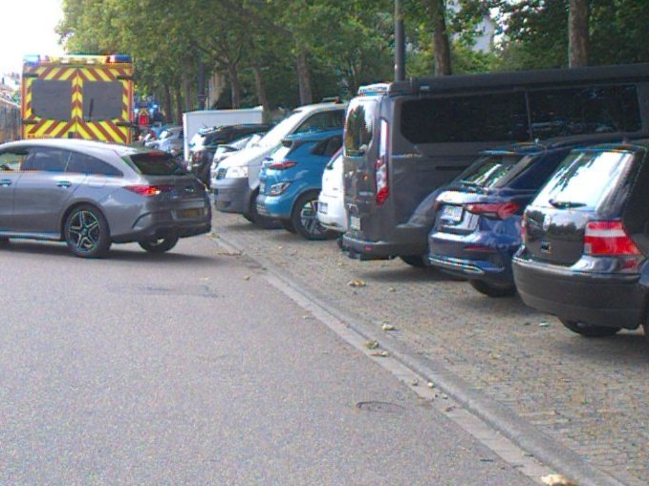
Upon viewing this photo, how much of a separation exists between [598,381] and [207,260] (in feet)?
32.6

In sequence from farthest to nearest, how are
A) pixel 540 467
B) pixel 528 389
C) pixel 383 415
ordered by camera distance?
1. pixel 528 389
2. pixel 383 415
3. pixel 540 467

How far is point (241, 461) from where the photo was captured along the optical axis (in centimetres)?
755

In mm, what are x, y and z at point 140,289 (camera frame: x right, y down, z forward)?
(-1846, 448, 15393)

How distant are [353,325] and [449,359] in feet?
7.60

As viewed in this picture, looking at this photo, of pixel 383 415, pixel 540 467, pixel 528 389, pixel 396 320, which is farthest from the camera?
pixel 396 320

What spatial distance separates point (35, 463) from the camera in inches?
291

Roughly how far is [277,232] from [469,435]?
624 inches

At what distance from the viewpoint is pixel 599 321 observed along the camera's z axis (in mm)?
10736

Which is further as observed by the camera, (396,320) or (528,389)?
(396,320)

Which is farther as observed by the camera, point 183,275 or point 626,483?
point 183,275

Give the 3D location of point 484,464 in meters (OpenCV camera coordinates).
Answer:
(0.76, 1.02, 7.71)

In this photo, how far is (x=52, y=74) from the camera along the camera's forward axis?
2911cm

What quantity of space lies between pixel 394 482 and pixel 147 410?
217 cm

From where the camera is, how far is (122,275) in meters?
17.0

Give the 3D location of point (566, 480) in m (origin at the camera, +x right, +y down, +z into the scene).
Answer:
(1.10, 1.04, 7.35)

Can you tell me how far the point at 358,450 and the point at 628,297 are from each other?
10.6 feet

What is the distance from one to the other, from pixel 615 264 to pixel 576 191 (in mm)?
1519

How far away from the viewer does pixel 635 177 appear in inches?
415

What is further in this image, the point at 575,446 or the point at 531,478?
the point at 575,446

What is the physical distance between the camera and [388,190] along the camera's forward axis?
16378 mm

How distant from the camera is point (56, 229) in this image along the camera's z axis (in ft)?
64.3

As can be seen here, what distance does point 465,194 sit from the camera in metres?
13.8
